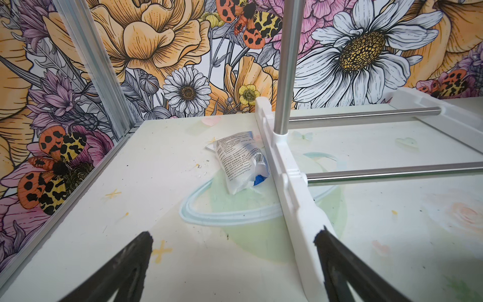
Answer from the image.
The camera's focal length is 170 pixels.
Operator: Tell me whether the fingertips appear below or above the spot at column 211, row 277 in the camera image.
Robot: above
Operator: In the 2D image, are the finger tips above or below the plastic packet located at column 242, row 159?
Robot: below
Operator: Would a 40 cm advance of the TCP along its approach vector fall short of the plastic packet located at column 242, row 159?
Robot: no
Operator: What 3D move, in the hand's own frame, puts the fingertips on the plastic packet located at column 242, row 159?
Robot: right: 0.9 cm, down: 5.1 cm, forward: 16.8 cm
